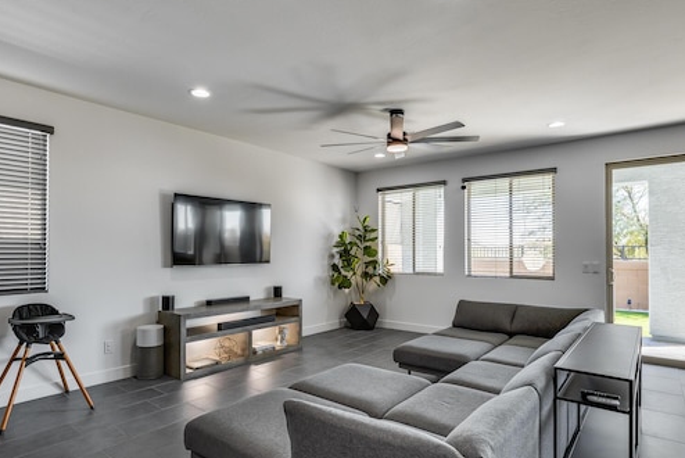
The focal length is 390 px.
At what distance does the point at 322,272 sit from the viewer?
20.9ft

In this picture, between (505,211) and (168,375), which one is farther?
(505,211)

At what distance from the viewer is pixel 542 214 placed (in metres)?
5.54

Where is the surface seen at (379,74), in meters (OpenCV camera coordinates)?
(0.28, -1.23, 3.25)

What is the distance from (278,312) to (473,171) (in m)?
3.56

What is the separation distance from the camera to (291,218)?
587cm

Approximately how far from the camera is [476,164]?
6.05 metres

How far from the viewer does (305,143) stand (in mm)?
5260

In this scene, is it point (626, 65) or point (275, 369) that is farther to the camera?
point (275, 369)

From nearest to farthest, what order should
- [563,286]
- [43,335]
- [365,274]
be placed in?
[43,335] < [563,286] < [365,274]

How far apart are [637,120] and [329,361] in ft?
14.2

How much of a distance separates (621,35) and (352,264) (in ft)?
14.6

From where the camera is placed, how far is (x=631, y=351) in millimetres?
2258

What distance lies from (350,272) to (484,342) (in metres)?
2.97

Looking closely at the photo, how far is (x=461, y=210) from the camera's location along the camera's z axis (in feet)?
20.1

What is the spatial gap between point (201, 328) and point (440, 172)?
4240 mm

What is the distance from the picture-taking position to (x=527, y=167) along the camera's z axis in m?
5.64

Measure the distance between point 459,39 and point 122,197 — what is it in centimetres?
339

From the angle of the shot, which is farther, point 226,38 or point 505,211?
point 505,211

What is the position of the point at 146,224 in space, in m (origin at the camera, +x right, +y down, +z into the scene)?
(-2.13, -0.05, 4.10)

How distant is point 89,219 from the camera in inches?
143

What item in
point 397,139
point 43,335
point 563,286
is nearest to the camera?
point 43,335

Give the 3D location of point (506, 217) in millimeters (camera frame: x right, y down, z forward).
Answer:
(2327, -149, 5793)
